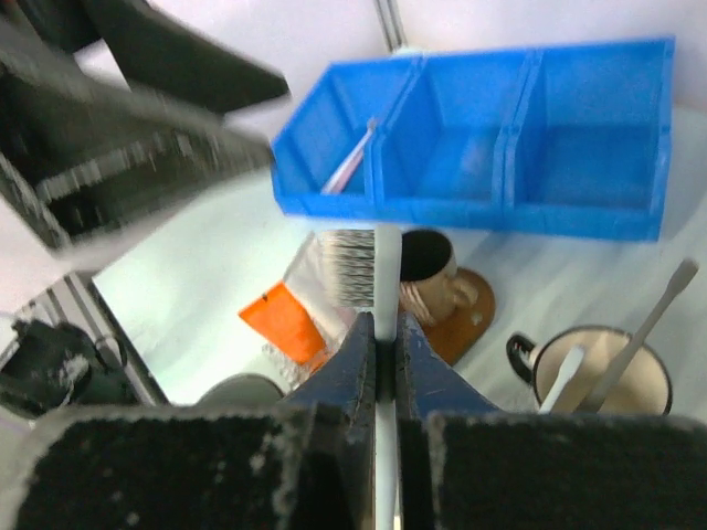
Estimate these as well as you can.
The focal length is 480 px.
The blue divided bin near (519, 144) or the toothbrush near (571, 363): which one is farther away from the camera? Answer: The farther one is the blue divided bin.
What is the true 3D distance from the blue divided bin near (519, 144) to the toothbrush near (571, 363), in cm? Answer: Roughly 27.9 centimetres.
